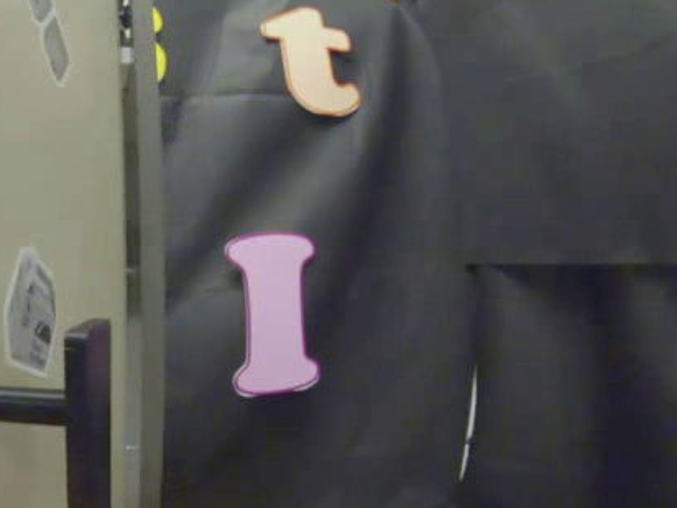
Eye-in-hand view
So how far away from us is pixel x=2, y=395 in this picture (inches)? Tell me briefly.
Estimated at 3.9 inches.
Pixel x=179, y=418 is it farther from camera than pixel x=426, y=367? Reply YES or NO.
NO
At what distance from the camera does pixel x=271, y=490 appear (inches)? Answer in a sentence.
I'd say 37.5 inches.
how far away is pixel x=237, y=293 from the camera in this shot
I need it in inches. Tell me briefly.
Around 36.9 inches.
